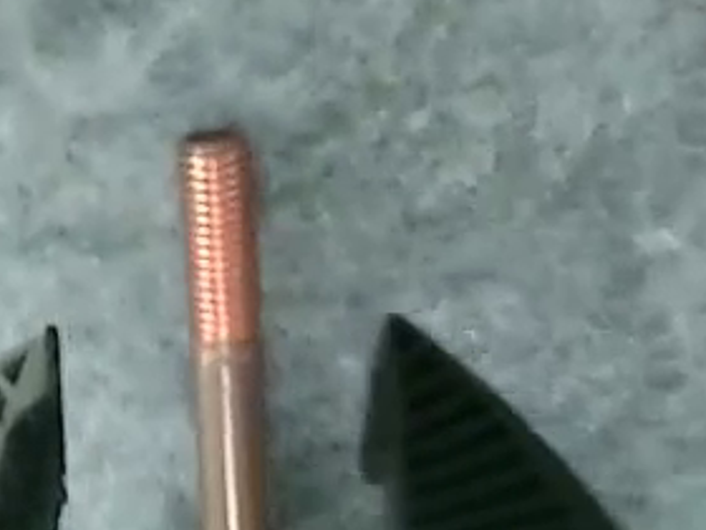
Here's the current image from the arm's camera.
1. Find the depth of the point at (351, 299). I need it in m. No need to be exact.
0.17 metres
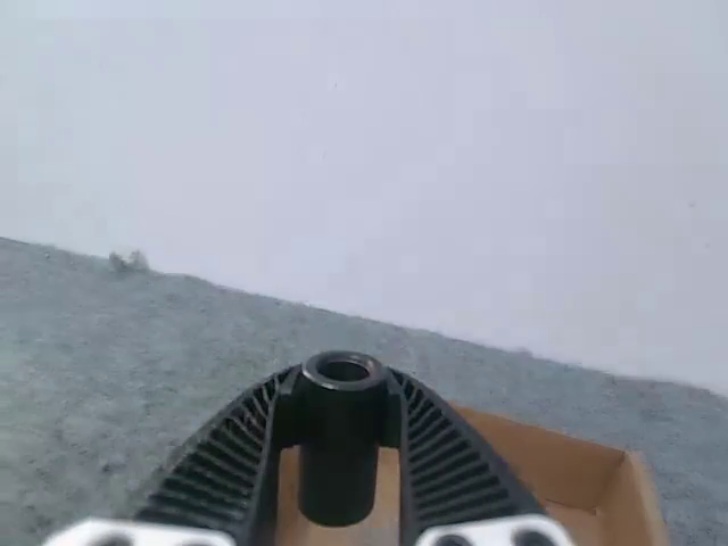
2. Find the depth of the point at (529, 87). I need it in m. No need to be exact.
0.39 metres
